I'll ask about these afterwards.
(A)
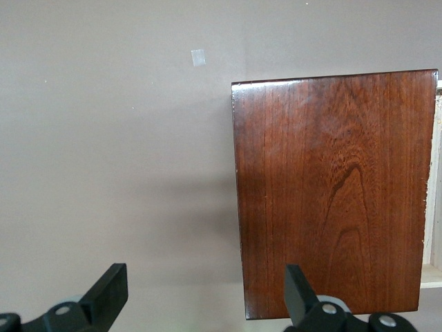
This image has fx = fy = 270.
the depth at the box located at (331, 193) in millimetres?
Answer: 360 millimetres
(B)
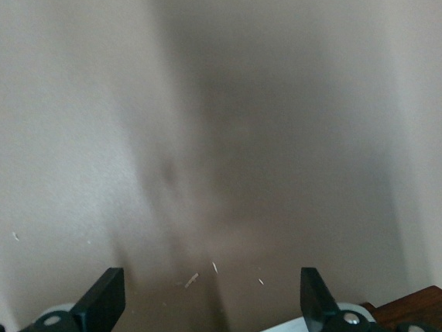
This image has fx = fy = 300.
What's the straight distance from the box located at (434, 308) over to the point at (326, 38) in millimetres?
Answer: 238 millimetres
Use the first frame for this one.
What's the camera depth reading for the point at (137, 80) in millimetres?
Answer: 538 millimetres
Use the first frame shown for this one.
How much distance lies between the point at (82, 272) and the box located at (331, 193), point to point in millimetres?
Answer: 584 millimetres
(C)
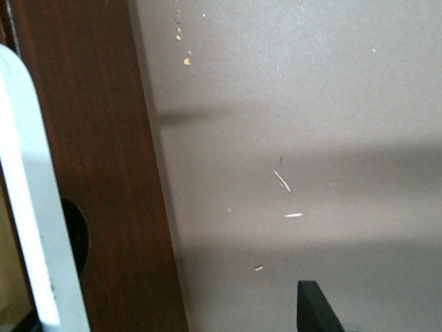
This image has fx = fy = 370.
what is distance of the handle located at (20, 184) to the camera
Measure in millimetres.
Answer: 105 millimetres
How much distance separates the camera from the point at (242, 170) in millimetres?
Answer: 249 millimetres
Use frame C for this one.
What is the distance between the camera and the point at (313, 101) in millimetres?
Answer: 225 millimetres
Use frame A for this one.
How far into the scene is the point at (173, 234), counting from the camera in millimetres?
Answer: 601 millimetres
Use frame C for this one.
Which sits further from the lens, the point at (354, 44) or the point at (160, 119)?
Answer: the point at (160, 119)
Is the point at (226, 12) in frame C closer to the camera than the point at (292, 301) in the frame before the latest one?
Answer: yes
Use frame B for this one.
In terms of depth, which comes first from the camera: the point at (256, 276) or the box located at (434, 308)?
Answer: the box located at (434, 308)
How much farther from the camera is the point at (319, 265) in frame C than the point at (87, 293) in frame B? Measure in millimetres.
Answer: 120 millimetres
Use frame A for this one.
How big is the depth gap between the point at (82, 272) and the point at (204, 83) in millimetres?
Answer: 87 millimetres
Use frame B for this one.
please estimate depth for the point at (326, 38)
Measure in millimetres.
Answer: 266 millimetres
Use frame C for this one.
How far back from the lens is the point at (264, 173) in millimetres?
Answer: 245 millimetres
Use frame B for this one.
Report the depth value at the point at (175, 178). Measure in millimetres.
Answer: 263 millimetres
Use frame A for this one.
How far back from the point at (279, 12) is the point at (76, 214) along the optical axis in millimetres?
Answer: 88 millimetres
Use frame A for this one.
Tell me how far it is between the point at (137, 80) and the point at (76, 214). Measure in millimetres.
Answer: 327 millimetres
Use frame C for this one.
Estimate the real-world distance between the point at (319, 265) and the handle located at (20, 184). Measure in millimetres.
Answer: 198 millimetres
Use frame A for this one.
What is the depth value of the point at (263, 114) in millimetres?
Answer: 340 millimetres
